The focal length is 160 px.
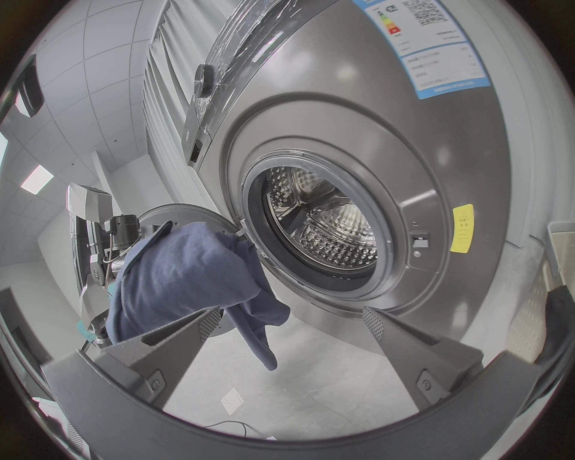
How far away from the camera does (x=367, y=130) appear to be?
11.9cm

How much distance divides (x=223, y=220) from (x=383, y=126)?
0.391 m

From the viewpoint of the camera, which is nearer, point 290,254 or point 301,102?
point 301,102

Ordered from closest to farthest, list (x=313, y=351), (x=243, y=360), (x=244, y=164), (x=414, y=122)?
(x=414, y=122) → (x=244, y=164) → (x=313, y=351) → (x=243, y=360)

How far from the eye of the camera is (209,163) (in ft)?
1.092

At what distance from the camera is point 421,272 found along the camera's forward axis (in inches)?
6.22

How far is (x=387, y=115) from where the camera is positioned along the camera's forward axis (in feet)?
0.321

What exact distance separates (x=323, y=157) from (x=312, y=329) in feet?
2.131

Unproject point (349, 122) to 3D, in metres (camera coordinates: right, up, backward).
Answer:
(0.059, 0.103, -0.125)

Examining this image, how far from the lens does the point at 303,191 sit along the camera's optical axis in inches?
23.88

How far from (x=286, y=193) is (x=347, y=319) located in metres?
0.480

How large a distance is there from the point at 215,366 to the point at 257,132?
3.133 ft

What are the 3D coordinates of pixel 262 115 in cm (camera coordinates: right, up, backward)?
(-3.4, 15.2, -17.6)

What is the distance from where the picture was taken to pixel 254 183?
0.288m

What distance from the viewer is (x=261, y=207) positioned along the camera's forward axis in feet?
1.260

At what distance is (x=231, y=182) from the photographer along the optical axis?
13.30 inches

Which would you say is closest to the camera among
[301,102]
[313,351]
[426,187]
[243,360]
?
[426,187]

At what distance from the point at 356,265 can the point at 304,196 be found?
1.151 ft

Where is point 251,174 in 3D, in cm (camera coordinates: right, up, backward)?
(-6.5, 9.8, -26.2)

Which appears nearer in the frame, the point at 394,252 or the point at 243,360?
the point at 394,252

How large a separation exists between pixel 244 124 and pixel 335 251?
0.408m

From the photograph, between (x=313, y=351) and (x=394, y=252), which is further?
(x=313, y=351)

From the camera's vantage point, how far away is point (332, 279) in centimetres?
36.2
